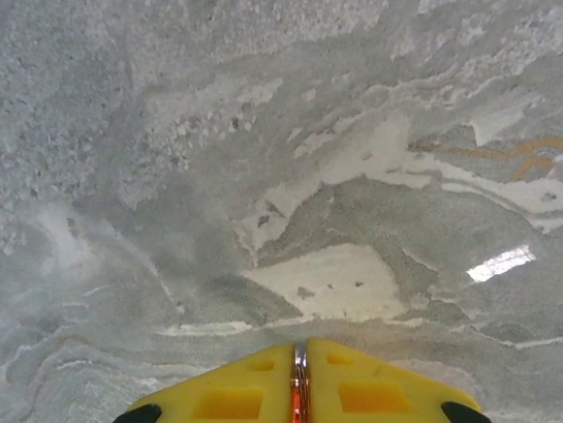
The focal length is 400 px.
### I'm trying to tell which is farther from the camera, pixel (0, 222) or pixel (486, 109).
Between pixel (0, 222) and pixel (486, 109), the more distant from the lens is pixel (0, 222).

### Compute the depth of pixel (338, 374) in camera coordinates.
In this image, the depth of pixel (338, 374) is roughly 0.073 metres.

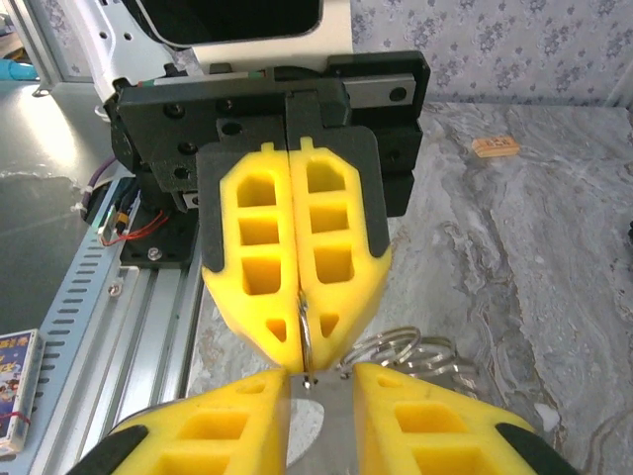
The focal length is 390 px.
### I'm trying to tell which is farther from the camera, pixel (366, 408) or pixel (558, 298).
Between pixel (366, 408) and pixel (558, 298), the more distant from the lens is pixel (558, 298).

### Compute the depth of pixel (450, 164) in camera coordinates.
In this image, the depth of pixel (450, 164) is roughly 0.543 metres.

